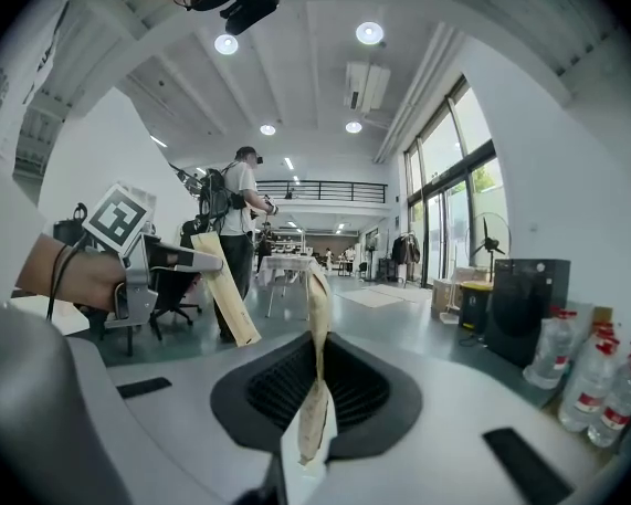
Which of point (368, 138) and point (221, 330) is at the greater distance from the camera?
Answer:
Point (368, 138)
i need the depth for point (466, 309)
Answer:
4.8 feet
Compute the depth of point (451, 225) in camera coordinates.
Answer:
9.3 feet
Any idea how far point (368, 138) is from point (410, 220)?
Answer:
12.1 feet
